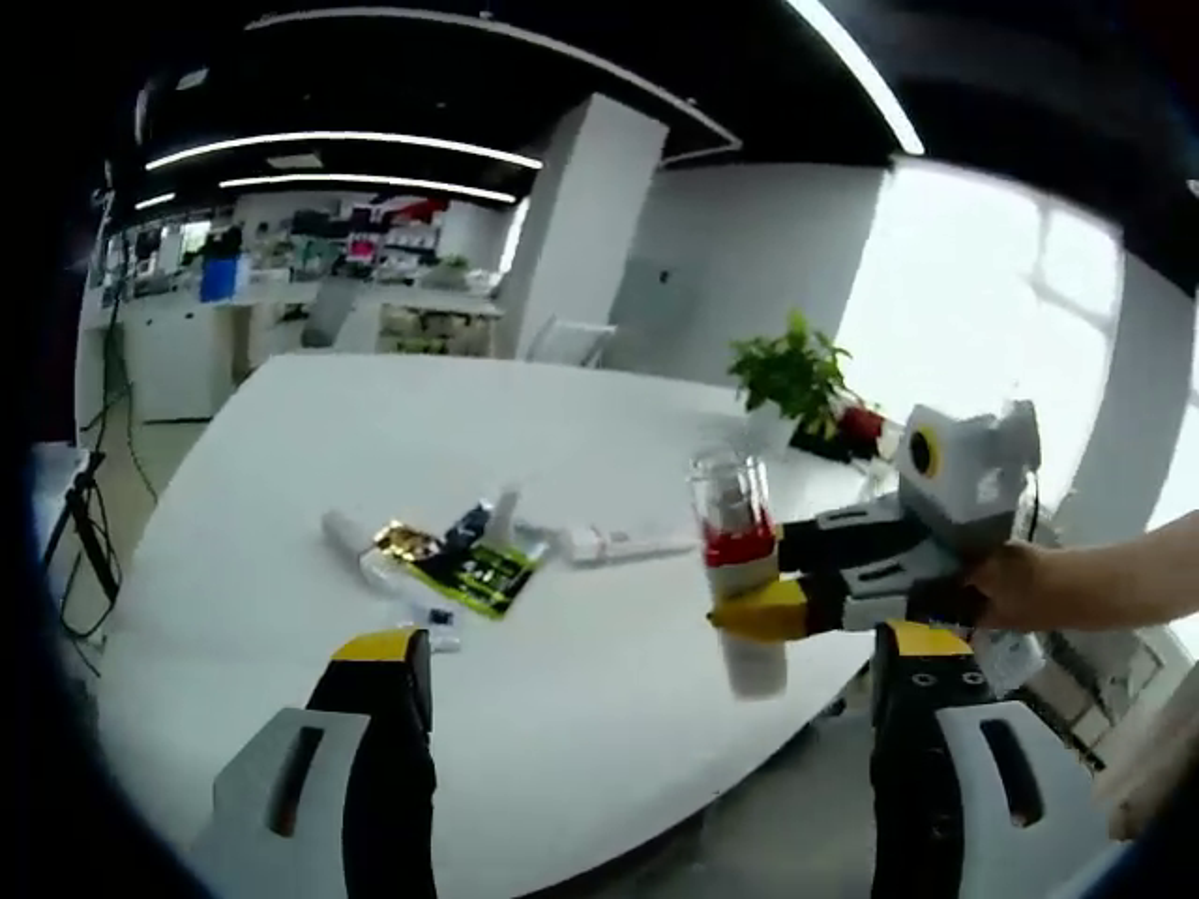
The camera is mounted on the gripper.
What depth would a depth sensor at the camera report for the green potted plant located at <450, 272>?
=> 356.9 cm.
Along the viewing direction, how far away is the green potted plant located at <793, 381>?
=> 98.0 cm.
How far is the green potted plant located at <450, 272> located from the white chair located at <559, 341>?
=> 330.3 cm.
